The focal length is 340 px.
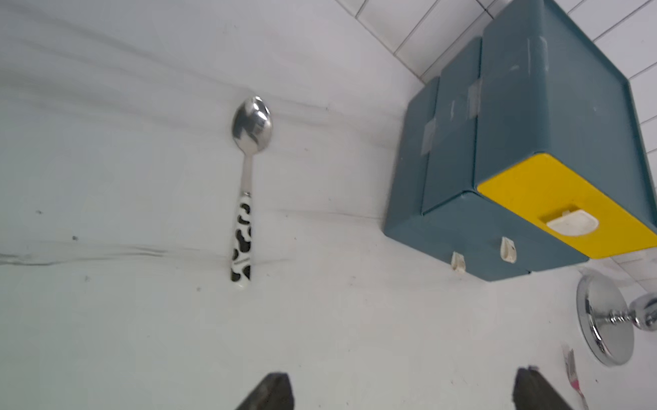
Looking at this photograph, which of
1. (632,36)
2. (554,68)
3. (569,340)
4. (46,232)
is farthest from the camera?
(569,340)

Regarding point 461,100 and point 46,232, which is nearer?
point 46,232

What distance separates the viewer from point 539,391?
0.074m

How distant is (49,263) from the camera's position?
0.920ft

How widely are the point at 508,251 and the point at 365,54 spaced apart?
326mm

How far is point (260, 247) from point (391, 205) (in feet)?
0.505

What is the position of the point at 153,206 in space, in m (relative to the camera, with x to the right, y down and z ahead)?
(-0.141, 0.001, 0.316)

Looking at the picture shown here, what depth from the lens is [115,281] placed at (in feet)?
0.956

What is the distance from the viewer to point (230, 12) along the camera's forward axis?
407 millimetres

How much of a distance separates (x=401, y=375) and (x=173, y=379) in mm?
216

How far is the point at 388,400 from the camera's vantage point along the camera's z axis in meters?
0.350

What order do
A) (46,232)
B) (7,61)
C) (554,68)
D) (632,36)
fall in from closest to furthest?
(554,68) → (46,232) → (7,61) → (632,36)

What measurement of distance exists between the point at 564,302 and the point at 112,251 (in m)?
0.625

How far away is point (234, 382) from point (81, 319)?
116mm

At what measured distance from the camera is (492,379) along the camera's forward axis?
0.413 meters

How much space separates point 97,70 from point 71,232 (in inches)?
5.26

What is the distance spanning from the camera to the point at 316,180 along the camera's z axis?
39.0 cm

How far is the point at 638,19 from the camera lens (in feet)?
1.129

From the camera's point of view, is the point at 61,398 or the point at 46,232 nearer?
the point at 61,398

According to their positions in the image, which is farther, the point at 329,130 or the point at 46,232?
the point at 329,130

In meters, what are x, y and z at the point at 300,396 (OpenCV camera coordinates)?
(-0.021, 0.162, 0.320)

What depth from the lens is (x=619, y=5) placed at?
0.344 meters

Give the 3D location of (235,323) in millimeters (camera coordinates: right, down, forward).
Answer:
(-76, 95, 316)
